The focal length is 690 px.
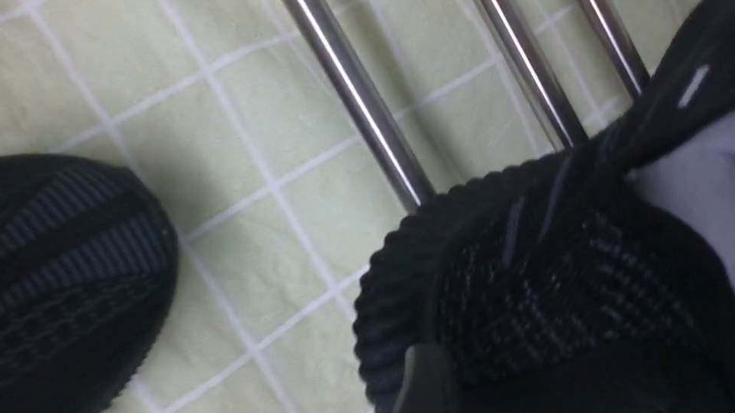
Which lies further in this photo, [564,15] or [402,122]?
[564,15]

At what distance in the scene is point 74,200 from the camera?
0.19 m

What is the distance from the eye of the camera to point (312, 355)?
0.26m

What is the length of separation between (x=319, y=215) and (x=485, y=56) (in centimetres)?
10.5

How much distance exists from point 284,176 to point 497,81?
108 millimetres

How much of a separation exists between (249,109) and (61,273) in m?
0.11

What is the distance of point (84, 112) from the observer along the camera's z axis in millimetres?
240

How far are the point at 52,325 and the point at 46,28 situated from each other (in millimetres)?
115

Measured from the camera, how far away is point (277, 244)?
0.26m

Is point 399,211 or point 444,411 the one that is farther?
point 399,211

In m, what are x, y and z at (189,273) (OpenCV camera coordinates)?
(-0.064, 0.024, 0.247)

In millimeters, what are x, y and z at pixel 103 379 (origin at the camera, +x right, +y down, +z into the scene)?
(-76, 50, 196)

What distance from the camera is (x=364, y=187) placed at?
0.919 feet

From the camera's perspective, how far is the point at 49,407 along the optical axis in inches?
7.15

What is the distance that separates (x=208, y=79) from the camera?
0.851 ft

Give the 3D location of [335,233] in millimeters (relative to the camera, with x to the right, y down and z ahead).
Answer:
(-13, 11, 273)

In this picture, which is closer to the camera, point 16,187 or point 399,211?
point 16,187

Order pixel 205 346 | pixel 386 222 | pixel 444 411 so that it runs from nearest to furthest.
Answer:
pixel 444 411 → pixel 205 346 → pixel 386 222

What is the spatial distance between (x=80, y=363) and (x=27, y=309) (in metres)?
0.02

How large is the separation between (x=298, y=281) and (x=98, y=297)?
90 mm

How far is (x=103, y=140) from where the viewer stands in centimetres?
24.1

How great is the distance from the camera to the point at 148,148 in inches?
9.74

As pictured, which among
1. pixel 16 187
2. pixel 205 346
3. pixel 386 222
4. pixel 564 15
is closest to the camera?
pixel 16 187
